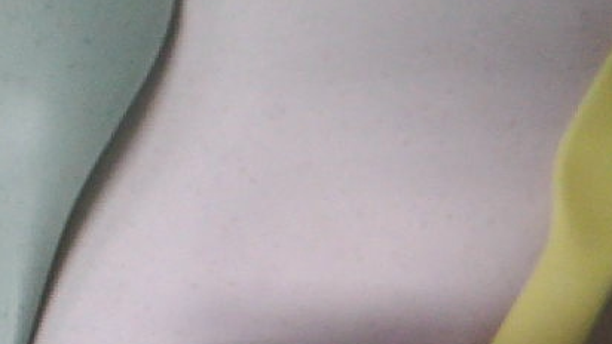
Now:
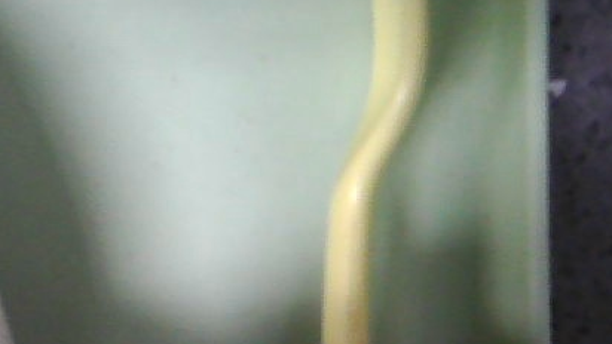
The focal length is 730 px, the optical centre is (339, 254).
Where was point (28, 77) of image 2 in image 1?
out of view
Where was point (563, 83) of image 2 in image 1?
out of view
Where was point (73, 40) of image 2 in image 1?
out of view
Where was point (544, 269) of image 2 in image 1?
out of view
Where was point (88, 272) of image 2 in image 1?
out of view
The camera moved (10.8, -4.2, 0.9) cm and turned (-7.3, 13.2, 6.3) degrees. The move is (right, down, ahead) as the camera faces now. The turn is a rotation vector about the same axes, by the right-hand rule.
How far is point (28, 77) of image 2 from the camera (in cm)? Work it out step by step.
Match in image 1: out of view, so can't triangulate
Depth ≈ 12.2 cm
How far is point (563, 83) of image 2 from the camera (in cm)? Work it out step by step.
Match in image 1: out of view, so can't triangulate
Depth ≈ 12.4 cm
